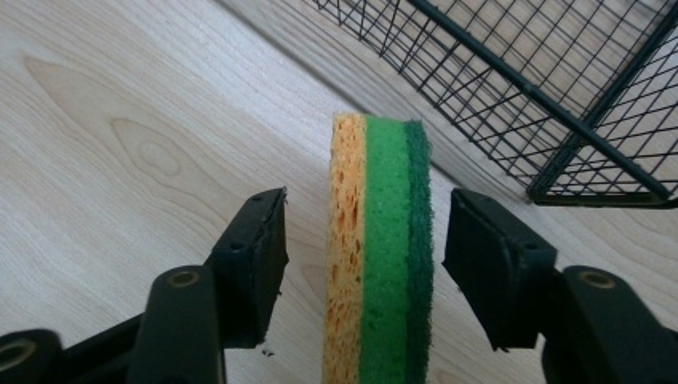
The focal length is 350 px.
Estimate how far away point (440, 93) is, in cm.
18.3
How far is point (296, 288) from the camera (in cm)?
18.1
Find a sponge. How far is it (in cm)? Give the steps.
Position in the image: (379, 263)
Opposite edges: (327, 247), (431, 251)
Span in the image = √((431 - 327)² + (251 - 247)²) = 104 px
Real span ≈ 2.5 cm
Distance = focal length × real span / span in the image = 350 × 2.5 / 104 = 8.4 cm
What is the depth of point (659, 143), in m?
0.18
